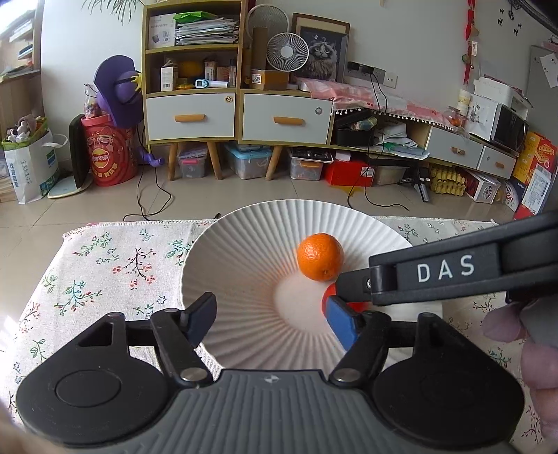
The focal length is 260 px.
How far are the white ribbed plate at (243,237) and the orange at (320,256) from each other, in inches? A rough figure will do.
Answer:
About 3 inches.
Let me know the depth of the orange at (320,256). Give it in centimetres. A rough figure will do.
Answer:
That's 20 centimetres.
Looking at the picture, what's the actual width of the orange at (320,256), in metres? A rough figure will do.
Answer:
It measures about 0.04 metres.
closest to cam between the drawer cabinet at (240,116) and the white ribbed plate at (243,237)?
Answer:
The white ribbed plate, it seems.
